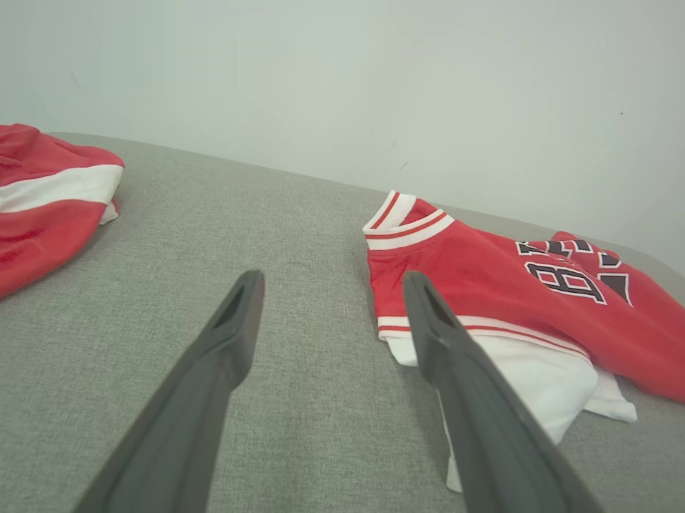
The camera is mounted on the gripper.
Input: Does this frame include the garment? (yes/no)
Output: yes
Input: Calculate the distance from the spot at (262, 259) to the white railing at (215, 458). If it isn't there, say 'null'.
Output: null
